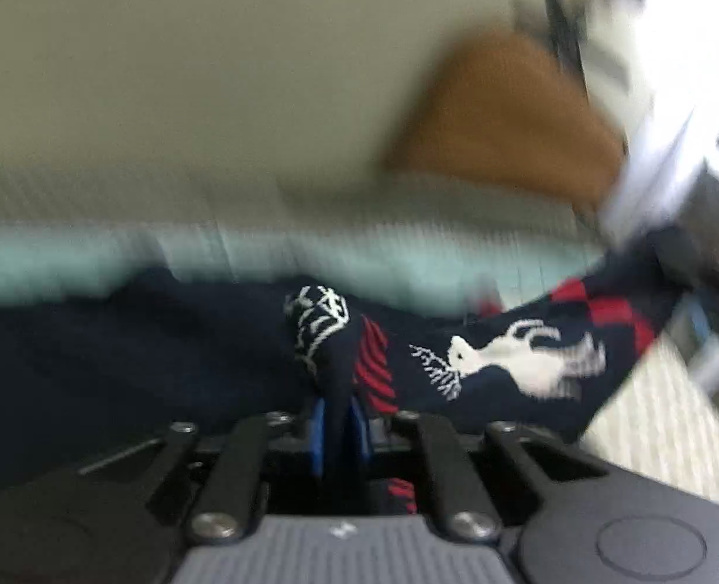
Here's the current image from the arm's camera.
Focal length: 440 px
> Which has the larger distance to the camera, the surface at 2,160 or the surface at 358,159? Format: JSON
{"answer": "surface at 358,159"}
> What's the depth of the surface at 661,192 in this frame? Give it in mm. Format: JSON
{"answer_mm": 546}
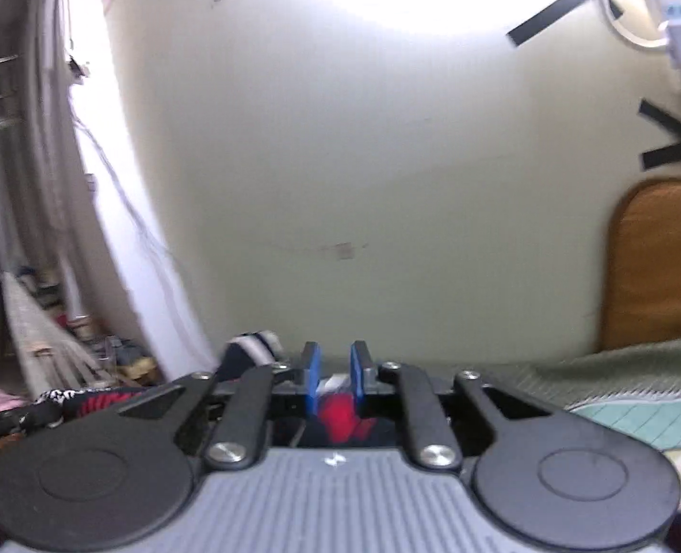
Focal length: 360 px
> Which has the larger distance to the camera, the surface at 405,21 or the surface at 244,106? Format: JSON
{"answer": "surface at 244,106"}
> What's the depth of the surface at 158,135 in this frame? Give it in mm. Format: JSON
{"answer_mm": 717}
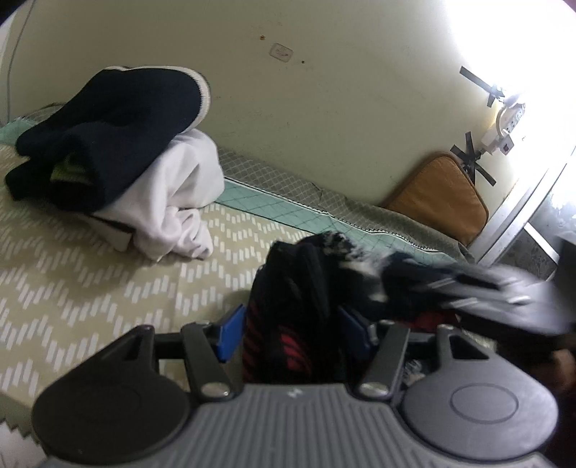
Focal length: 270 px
> Which has the larger distance to the camera, the surface at 351,46 or the surface at 498,209? Format: JSON
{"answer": "surface at 498,209"}
> What's the depth of the surface at 365,48 in this frame? Give it in mm. Format: JSON
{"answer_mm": 353}
